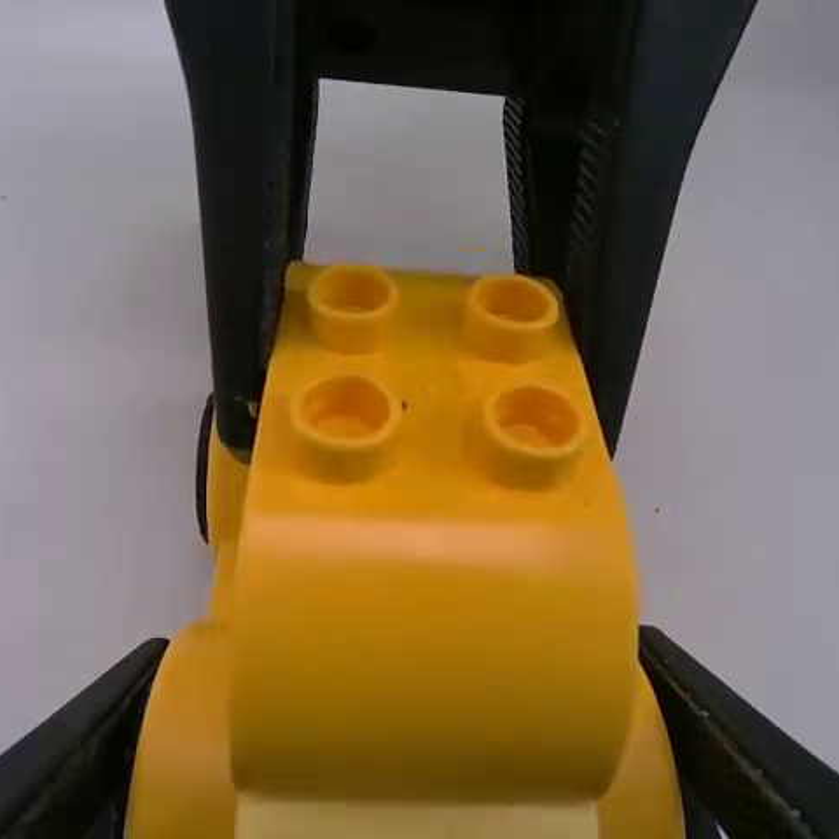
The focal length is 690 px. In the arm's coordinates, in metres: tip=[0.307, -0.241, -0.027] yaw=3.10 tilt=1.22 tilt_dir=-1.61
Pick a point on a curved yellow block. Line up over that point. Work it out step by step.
Curved yellow block: pixel (437, 612)
Spot straight below the gripper: (392, 673)
Gap right in the image ≈ 0.004 m
Gap up in the image ≈ -0.014 m (as if seen from straight overhead; perspective puts the point's pixel above the landing spot)
Image right, in the arm's axes = (cos(yaw), sin(yaw)) = (cos(3.10), sin(3.10)) = (-0.999, 0.042)
Image up, in the arm's axes = (-sin(yaw), cos(yaw)) = (-0.042, -0.999)
Move = gap right × image right + gap up × image up = 0.004 × (-0.999, 0.042) + (-0.014) × (-0.042, -0.999) = (-0.003, 0.014) m
Target = tip + move = (0.307, -0.241) + (-0.003, 0.014) = (0.304, -0.227) m
Length of the move = √((-0.003)² + 0.014²) = 0.014 m
Already lined up (within 0.02 m)? 0.014 < 0.02, so yes
